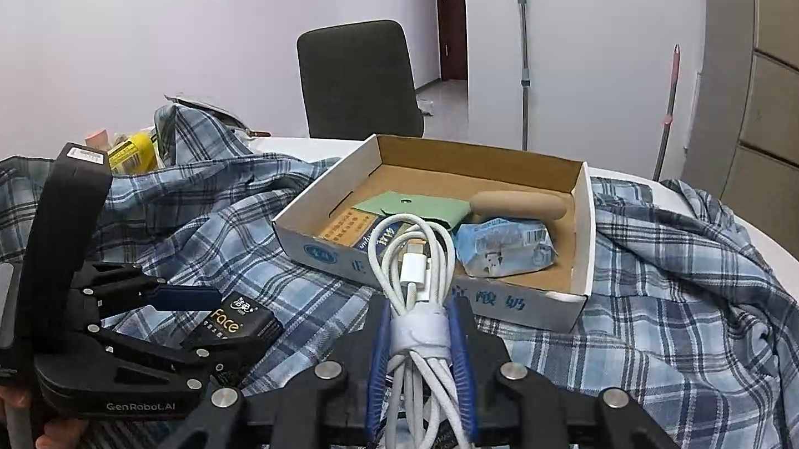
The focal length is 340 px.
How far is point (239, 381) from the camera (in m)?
0.185
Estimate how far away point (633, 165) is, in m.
1.179
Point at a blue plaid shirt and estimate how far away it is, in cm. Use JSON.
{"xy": [688, 322], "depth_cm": 18.9}
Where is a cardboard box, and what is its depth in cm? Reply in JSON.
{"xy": [547, 299], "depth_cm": 19.0}
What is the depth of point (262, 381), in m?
0.184
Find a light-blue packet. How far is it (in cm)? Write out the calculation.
Location: (500, 246)
Edges: (500, 218), (509, 275)
Span in pixels = sqrt((509 - 500)^2 + (275 - 218)^2) = 58 px
Real span ≈ 4.4 cm
Depth = focal length * real span / span in pixels = 340 * 4.4 / 58 = 25.8 cm
